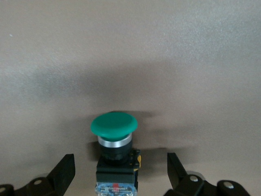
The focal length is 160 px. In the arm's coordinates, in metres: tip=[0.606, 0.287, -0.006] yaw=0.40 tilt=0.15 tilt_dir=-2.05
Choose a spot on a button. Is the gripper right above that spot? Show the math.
Button: pixel (114, 153)
Going straight down, the gripper lands at: (121, 156)
Offset right in the image ~ 0.000 m
Offset up in the image ~ 0.022 m
Image right, in the arm's axes = (cos(yaw), sin(yaw)) = (cos(0.40), sin(0.40)) = (0.921, 0.389)
Image up, in the arm's axes = (-sin(yaw), cos(yaw)) = (-0.389, 0.921)
Move = offset right * image right + offset up * image up = 0.000 * (0.921, 0.389) + 0.022 * (-0.389, 0.921) = (-0.009, 0.020) m
Goal = tip + move = (0.606, 0.287) + (-0.009, 0.020) = (0.597, 0.307) m
Length of the move = sqrt((-0.009)**2 + 0.020**2) = 0.022 m
Lined up (within 0.02 m)? 0.022 >= 0.02, so no
